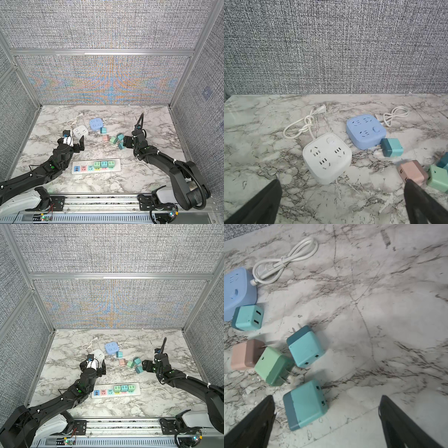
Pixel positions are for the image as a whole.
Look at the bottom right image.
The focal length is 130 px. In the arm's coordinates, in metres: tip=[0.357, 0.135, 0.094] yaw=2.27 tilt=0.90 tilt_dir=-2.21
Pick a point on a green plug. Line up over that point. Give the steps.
Green plug: pixel (272, 366)
Where the gripper would land: (343, 396)
Error right in the image: about -0.095 m
Error up in the image: about 0.037 m
Image right, in the arm's axes = (cos(yaw), sin(yaw)) = (cos(2.27), sin(2.27)) = (-0.644, 0.765)
Image up, in the arm's axes = (-sin(yaw), cos(yaw)) = (-0.765, -0.644)
Move = error right * image right + error up * image up = -0.095 * (-0.644, 0.765) + 0.037 * (-0.765, -0.644) = (0.033, -0.097) m
New position = tip + move = (0.357, 0.135) + (0.033, -0.097) = (0.390, 0.038) m
Length of the move = sqrt(0.033^2 + (-0.097)^2) = 0.102 m
Lined up before moving (within 0.02 m)? 0.102 >= 0.02, so no
